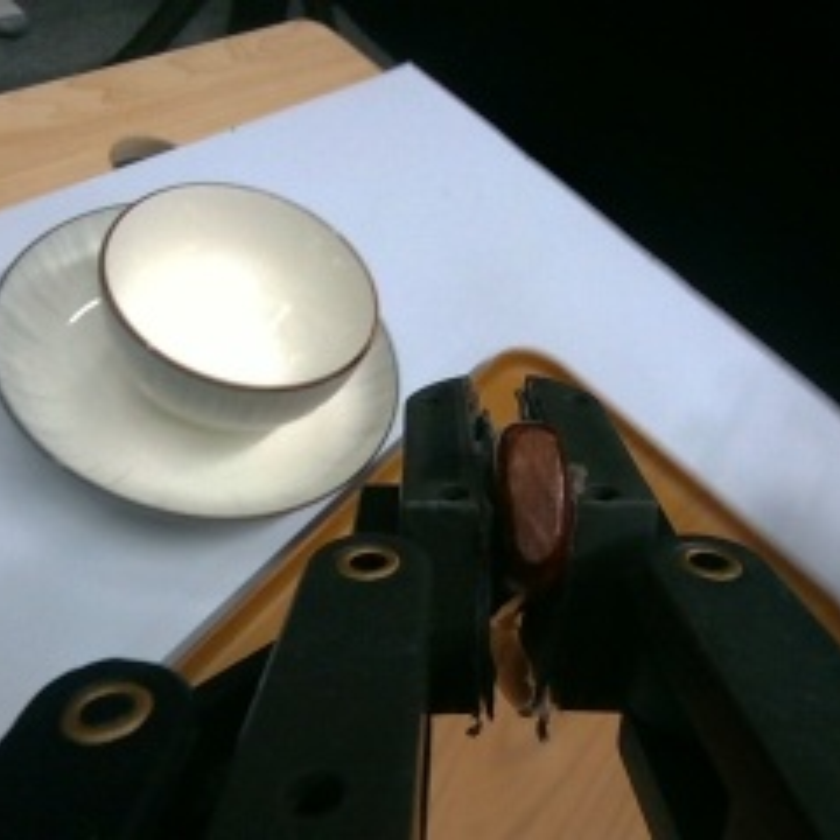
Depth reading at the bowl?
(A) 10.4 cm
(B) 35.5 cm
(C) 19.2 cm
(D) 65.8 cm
B
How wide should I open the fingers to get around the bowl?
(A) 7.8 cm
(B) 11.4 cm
B
